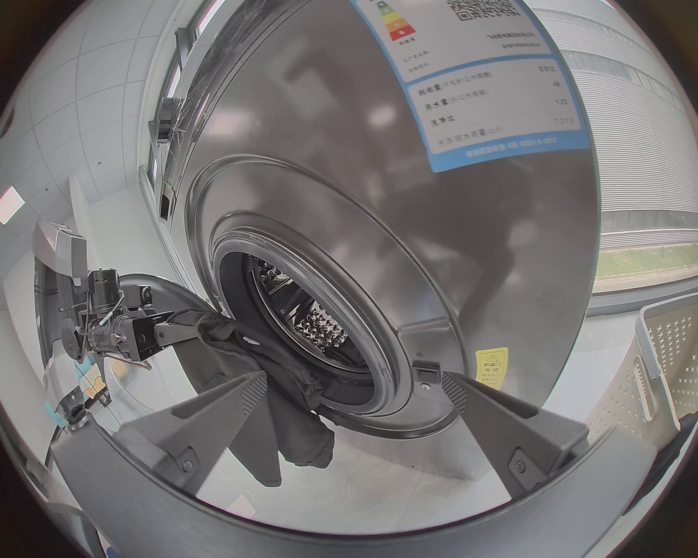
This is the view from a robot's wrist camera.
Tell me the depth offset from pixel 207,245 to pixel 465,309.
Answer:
-144 mm.
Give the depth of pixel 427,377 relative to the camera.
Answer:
138 mm.
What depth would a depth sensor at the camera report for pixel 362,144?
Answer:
72 mm.
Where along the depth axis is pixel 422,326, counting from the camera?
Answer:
114 mm.
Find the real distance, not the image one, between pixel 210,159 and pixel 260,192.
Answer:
69 mm.
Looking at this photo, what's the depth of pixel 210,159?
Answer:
125 mm.
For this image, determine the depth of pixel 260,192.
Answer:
123 mm.
